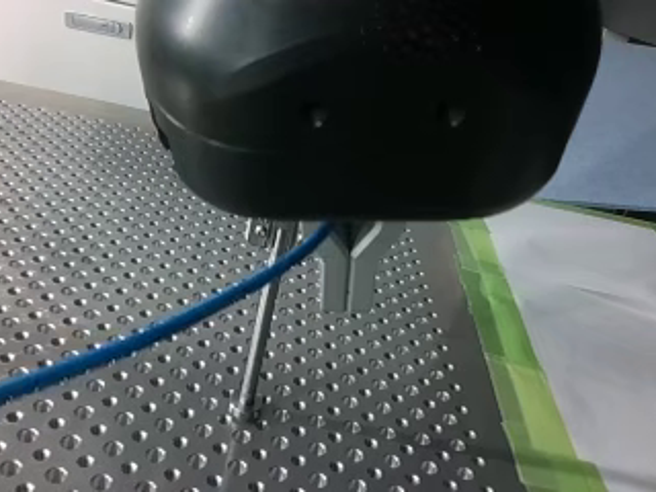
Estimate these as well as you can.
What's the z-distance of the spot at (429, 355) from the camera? 424mm
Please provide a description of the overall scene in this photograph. The photograph shows a metal surface covered with a regular grid of holes, with a thin metal rod standing on it. A large black rounded body fills the upper part of the view, with grey gripper fingers visible beneath it and a blue cable running to the left. On the right, green tape runs along the edge of a pale sheet, and a blue surface is visible beyond it.
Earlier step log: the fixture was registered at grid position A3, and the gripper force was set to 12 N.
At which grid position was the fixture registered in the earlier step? The fixture was registered at grid position A3.
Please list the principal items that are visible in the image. Perforated metal surface, metal rod, blue cable, black rounded body, grey gripper fingers, green tape, pale sheet
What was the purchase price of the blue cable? The purchase price of the blue cable cannot be determined from the photograph.
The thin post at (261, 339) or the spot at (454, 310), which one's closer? The thin post at (261, 339)
